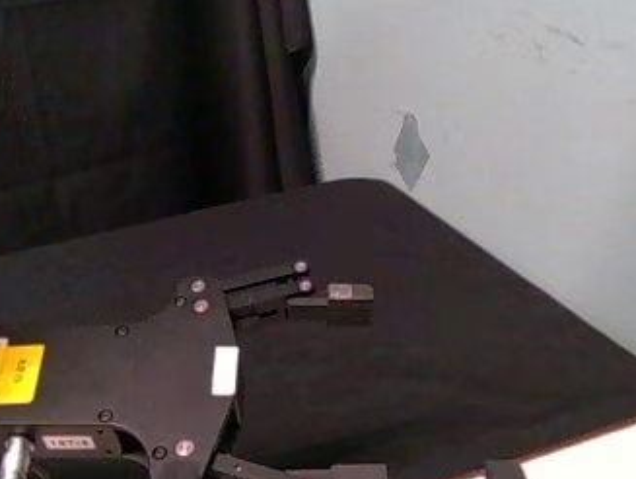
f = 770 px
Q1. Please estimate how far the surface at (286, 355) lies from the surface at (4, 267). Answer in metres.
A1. 0.322 metres

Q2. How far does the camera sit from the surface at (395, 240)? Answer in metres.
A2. 0.667 metres

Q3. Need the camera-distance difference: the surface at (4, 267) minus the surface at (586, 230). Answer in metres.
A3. 0.176 metres

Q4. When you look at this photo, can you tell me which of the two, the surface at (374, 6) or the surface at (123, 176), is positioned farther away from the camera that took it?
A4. the surface at (123, 176)

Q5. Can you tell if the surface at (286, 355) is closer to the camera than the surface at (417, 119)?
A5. yes

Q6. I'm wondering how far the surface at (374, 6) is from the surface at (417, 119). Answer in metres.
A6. 0.121 metres

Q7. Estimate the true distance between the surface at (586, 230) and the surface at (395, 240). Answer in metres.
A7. 0.187 metres

